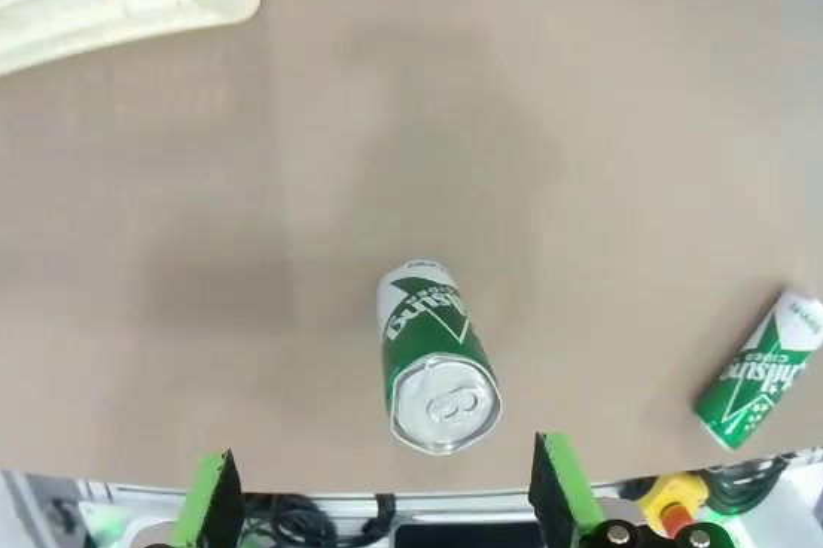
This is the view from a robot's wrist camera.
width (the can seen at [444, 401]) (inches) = 1.8
